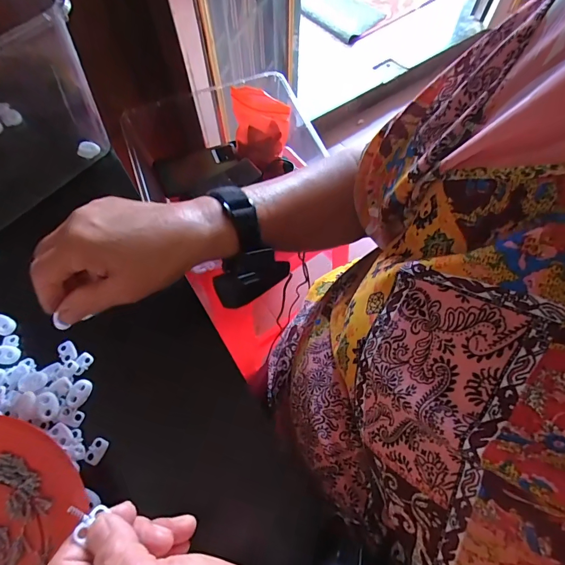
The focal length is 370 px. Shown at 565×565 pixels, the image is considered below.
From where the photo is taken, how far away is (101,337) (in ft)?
1.24

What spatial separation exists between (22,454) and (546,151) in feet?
1.24

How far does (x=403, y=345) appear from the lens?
210 millimetres

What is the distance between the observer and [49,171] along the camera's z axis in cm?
40.5

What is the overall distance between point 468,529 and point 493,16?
81.28 inches

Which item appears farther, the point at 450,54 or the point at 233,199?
the point at 450,54

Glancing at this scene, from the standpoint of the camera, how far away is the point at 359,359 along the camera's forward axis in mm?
233

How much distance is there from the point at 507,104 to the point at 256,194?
192mm

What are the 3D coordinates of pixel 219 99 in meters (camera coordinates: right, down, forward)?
(-0.120, -0.349, 0.705)

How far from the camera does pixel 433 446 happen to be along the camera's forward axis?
0.20 metres

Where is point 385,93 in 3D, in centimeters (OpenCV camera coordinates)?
(43.9, -80.3, 157.5)

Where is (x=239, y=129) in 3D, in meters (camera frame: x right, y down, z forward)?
(-0.083, -0.294, 0.711)

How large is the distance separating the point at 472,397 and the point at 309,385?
0.14 meters

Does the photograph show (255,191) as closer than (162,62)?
Yes

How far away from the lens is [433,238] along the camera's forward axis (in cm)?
21.3

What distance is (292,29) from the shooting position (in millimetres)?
921

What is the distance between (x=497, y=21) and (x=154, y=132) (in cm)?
174.7

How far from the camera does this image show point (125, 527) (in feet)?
0.62

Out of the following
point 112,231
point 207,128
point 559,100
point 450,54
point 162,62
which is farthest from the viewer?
point 450,54

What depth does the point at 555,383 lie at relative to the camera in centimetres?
15.8

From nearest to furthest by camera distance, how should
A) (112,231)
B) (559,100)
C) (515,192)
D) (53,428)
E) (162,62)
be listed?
(559,100) < (515,192) < (112,231) < (53,428) < (162,62)

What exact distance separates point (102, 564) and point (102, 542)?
0.043 ft

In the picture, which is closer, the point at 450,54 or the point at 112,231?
the point at 112,231
